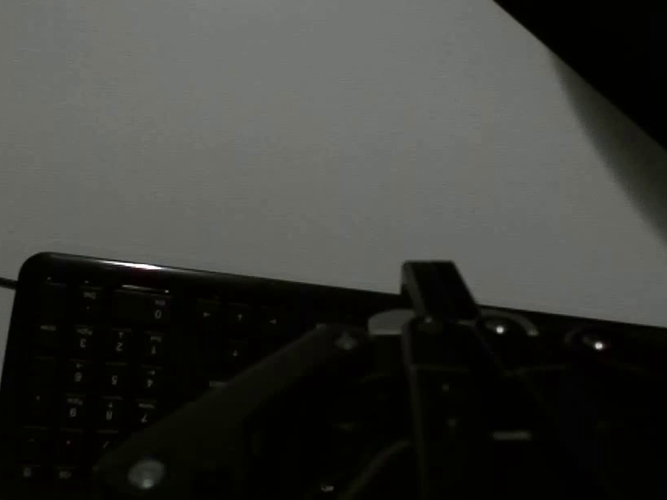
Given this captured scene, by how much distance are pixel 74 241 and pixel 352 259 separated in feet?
0.538

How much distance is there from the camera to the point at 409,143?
373 millimetres

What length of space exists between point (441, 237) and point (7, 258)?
259 millimetres

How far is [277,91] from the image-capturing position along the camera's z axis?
13.92 inches

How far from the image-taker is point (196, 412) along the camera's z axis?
99mm

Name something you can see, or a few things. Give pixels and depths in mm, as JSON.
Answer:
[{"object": "keyboard", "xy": [117, 369], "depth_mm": 329}]

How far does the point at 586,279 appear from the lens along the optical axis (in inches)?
16.00

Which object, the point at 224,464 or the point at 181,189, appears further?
the point at 181,189

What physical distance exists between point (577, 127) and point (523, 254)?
90 millimetres

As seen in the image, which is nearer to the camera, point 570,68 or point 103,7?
point 103,7

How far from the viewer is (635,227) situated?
1.347 feet

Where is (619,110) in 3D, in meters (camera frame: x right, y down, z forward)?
(0.190, -0.093, 0.400)

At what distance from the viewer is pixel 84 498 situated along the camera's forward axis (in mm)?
78

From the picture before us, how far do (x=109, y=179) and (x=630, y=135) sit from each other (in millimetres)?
336

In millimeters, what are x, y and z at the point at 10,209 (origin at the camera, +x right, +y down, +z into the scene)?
(-182, -23, 329)

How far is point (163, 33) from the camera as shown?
33.8cm

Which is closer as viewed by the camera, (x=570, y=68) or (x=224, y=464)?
(x=224, y=464)

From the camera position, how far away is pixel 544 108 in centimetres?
38.9
